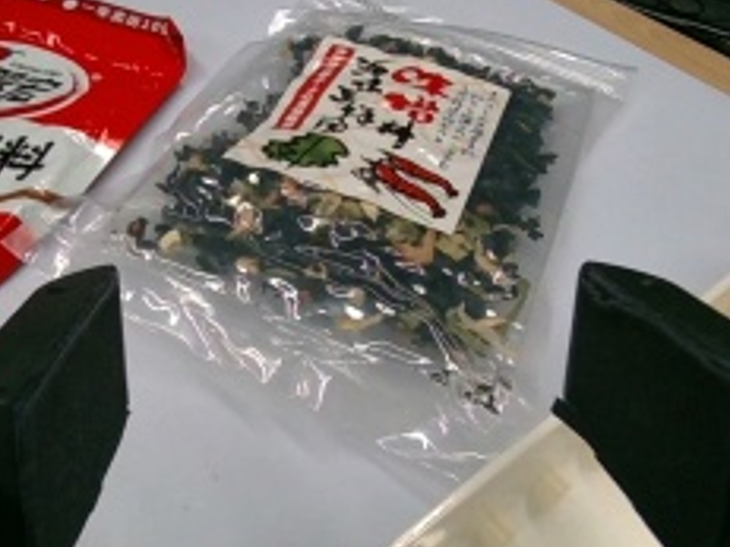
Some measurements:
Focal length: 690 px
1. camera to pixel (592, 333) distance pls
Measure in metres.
0.096 metres.
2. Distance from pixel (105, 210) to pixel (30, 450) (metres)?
0.218 metres.
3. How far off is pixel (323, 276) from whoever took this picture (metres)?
0.251 metres.
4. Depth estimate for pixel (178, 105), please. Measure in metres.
0.338 metres.
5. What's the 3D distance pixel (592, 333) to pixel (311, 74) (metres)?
0.271 metres.
